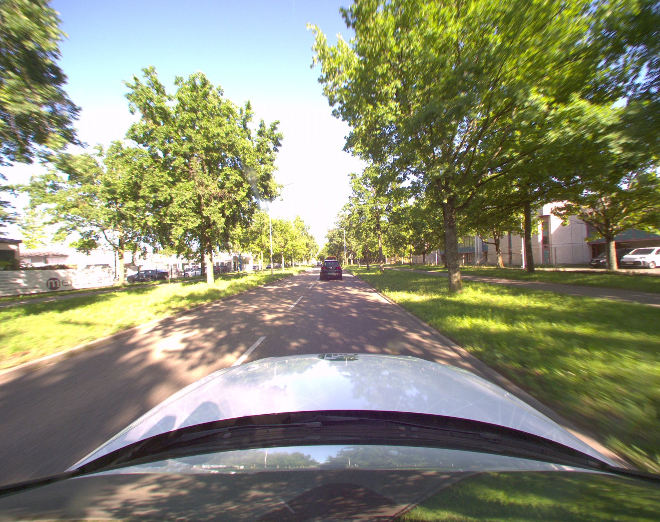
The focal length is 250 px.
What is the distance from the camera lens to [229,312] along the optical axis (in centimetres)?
816

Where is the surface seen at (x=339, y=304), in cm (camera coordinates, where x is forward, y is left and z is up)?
(875, -16, -156)

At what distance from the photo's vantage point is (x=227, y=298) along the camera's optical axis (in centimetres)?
1147

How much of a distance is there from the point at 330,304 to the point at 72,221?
2085 cm

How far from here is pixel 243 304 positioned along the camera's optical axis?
9.54 m

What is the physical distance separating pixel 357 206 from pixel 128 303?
17140 mm

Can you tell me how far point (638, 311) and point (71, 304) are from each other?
18099mm

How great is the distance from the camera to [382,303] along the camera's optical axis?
8578 mm

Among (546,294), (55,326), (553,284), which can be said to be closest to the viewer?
(55,326)

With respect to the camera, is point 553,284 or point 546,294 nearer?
point 546,294

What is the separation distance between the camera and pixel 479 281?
40.6ft

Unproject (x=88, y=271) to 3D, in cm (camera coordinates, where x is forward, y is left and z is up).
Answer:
(2074, 2069, -100)

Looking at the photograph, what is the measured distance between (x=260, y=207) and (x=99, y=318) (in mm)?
12569

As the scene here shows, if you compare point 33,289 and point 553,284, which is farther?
point 33,289

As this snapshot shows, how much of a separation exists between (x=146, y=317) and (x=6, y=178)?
18.7 ft

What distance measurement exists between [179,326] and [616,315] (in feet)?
33.3

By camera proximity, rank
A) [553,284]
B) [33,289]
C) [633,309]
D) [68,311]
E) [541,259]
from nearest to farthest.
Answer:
[633,309] → [68,311] → [553,284] → [33,289] → [541,259]

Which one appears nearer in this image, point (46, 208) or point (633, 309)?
point (633, 309)

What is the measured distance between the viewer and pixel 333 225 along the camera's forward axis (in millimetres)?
57119

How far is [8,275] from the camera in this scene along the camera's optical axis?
618 inches

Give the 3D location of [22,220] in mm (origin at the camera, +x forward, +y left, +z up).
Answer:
(5971, 7541, 936)

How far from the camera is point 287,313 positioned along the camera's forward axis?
24.1 ft

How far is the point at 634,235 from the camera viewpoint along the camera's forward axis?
25.7 m
